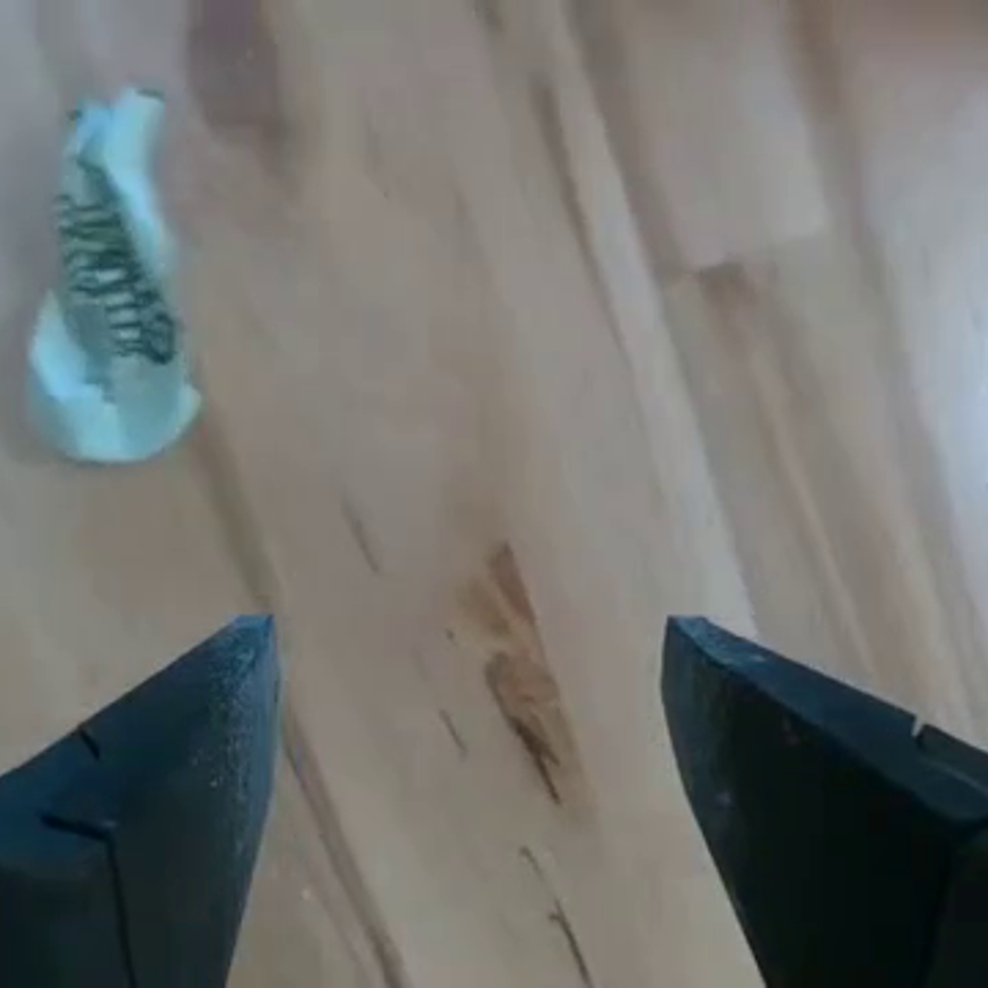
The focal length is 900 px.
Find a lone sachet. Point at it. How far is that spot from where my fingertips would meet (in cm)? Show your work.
Where the fingertips would meet: pixel (484, 650), depth: about 10.9 cm
Lone sachet: pixel (113, 289), depth: about 14.7 cm
Forward = object depth - fingertip depth = 14.7 - 10.9 = 3.8 cm
Right of the fingertips: about -5.7 cm
Down from the fingertips: about -5.3 cm
Total distance = sqrt(forward^2 + right^2 + down^2) = sqrt(3.8^2 + (-5.7)^2 + (-5.3)^2) = 8.7 cm
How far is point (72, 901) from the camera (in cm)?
5.4
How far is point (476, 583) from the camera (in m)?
0.167
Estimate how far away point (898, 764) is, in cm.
6.8
